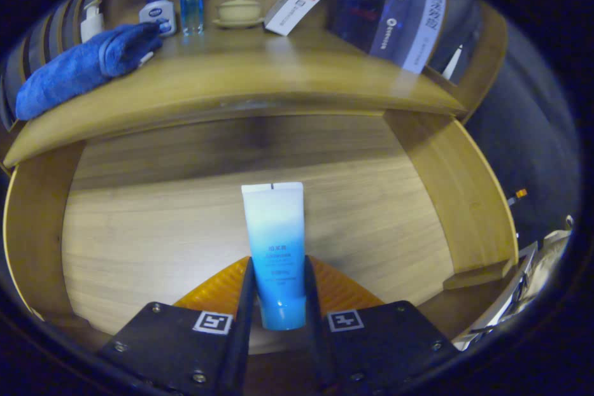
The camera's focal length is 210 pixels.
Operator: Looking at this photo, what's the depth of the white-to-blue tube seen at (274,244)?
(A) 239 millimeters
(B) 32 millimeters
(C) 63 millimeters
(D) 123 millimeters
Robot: (D) 123 millimeters
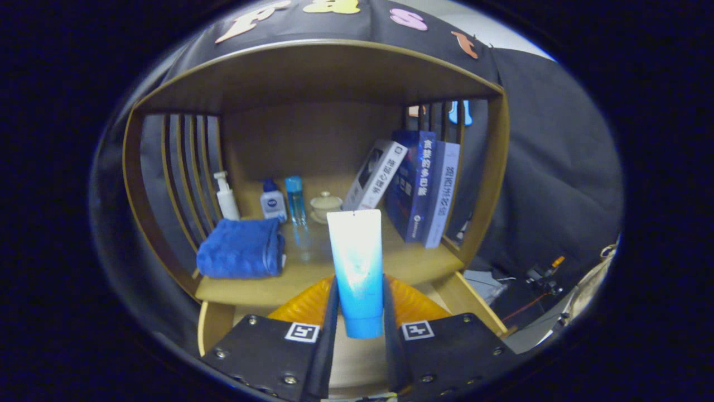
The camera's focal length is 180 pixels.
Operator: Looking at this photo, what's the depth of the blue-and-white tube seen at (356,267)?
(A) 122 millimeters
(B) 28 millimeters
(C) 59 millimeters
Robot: (A) 122 millimeters
